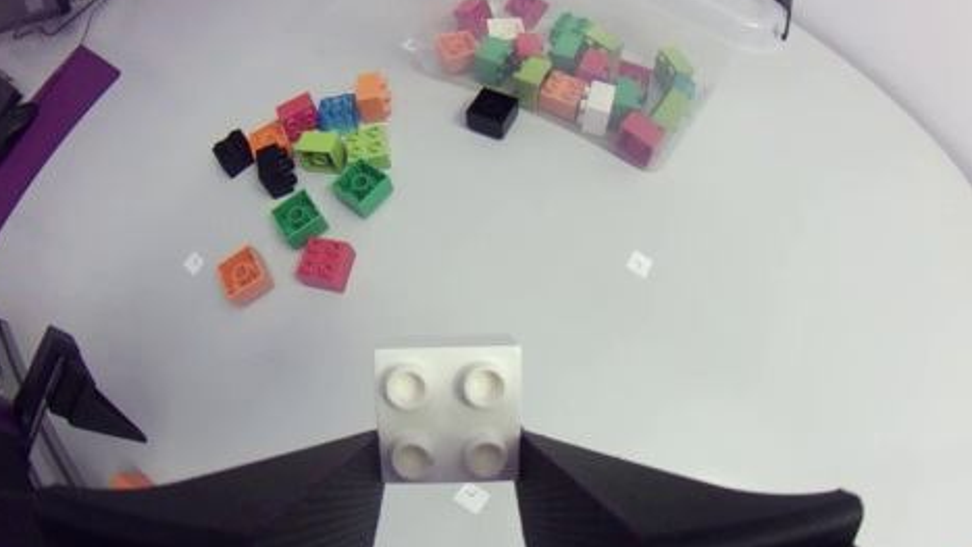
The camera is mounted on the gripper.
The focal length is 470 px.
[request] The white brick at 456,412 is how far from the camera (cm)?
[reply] 9.6 cm.
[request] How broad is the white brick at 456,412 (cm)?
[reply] 3.0 cm.
